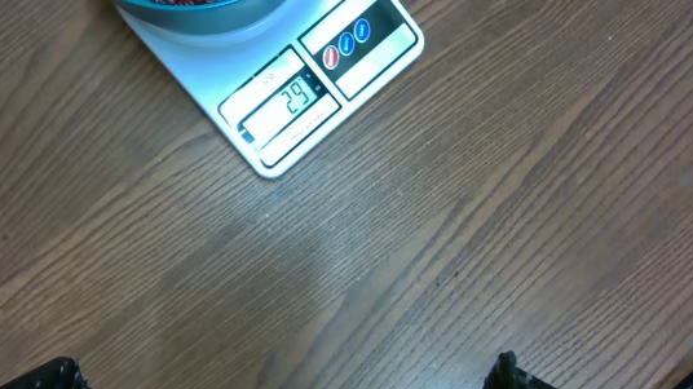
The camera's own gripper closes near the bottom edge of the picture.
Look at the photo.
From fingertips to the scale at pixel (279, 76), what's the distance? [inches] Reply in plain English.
From the fingertips, the distance to the scale at pixel (279, 76) comes to 9 in.
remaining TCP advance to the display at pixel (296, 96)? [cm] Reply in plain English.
The along-axis distance from the fingertips to the display at pixel (296, 96) works out to 23 cm.
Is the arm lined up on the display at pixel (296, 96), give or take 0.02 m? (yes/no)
No
